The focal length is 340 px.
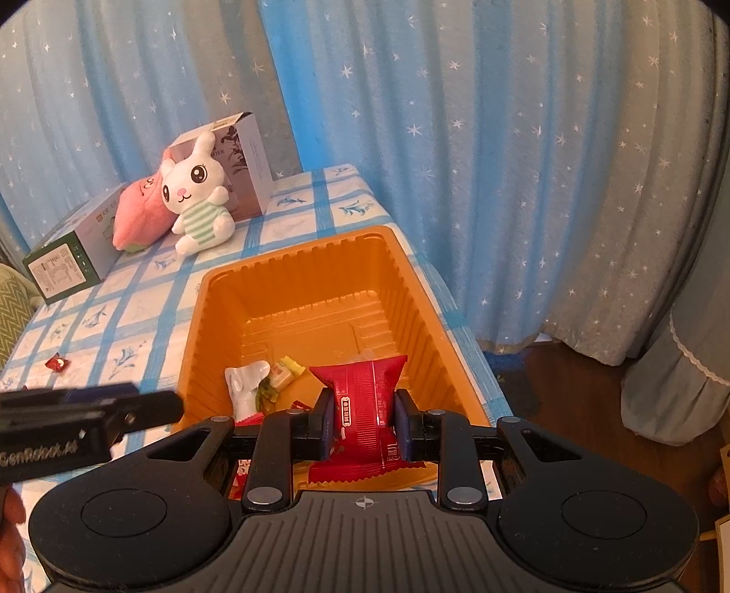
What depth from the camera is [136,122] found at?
628 mm

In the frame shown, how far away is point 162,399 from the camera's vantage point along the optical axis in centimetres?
16.7

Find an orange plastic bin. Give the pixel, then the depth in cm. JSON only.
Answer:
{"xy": [201, 310], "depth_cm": 31.1}

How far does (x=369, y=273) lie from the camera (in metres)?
0.381

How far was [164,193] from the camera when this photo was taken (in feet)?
1.563

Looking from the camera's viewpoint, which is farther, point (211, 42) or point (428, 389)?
point (211, 42)

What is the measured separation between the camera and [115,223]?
53.1 centimetres

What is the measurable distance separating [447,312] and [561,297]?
0.884 metres

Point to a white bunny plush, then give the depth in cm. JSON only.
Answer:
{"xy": [199, 205], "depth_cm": 47.8}

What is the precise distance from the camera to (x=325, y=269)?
373mm

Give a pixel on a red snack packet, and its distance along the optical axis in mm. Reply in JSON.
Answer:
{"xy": [365, 397], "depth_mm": 135}

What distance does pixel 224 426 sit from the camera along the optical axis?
0.085 m

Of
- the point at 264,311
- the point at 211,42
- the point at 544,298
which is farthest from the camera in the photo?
the point at 544,298

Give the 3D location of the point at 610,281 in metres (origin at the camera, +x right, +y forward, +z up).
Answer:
(0.790, 0.887, 0.111)

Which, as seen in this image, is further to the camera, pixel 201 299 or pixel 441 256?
pixel 441 256

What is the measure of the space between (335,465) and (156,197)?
0.637m

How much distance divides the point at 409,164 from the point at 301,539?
78.4cm

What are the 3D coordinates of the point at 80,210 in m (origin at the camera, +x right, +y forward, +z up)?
(-0.659, 0.562, 0.244)

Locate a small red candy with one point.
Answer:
(57, 364)

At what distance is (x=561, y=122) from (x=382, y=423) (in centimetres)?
82.6

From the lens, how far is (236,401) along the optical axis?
275 millimetres
